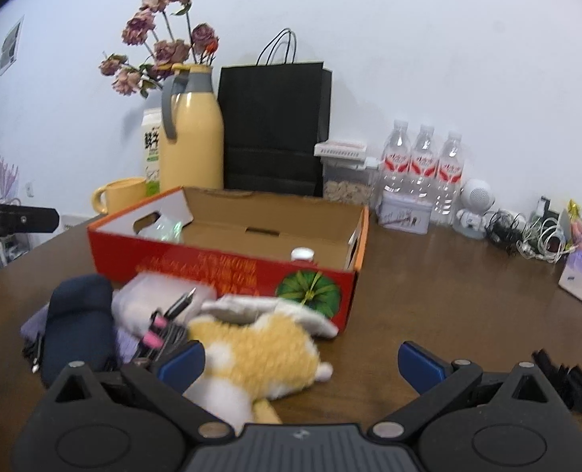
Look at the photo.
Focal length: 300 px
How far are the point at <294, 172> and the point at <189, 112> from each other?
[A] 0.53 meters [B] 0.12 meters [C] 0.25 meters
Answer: [C]
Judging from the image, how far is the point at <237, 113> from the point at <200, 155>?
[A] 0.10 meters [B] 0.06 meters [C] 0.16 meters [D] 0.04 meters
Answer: [C]
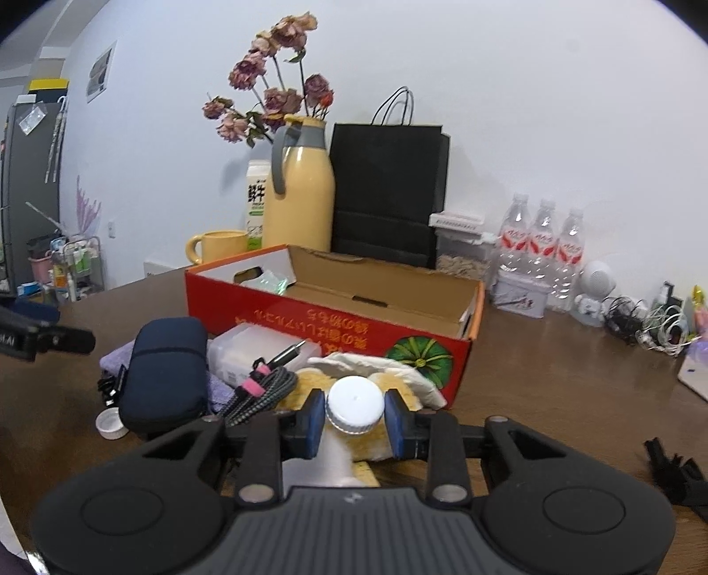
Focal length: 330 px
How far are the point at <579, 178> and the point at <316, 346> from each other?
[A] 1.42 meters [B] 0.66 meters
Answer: [B]
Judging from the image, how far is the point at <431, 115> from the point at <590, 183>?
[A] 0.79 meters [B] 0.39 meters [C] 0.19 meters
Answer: [B]
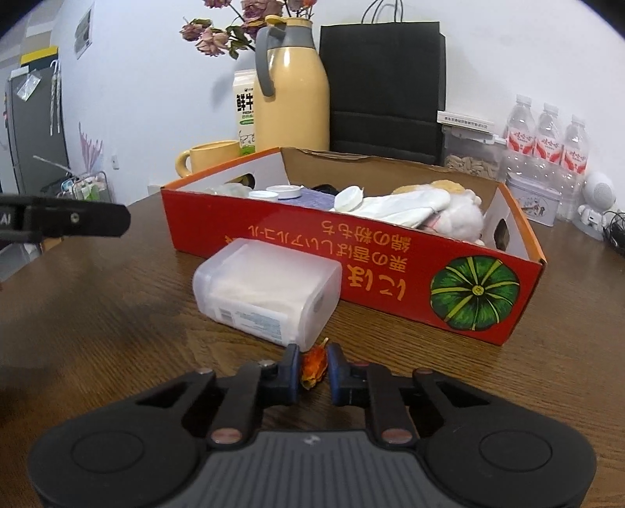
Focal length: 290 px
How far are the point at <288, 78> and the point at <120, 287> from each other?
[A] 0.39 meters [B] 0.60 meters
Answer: [A]
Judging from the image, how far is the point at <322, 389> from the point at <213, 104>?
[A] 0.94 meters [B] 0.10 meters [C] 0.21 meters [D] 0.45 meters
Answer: [A]
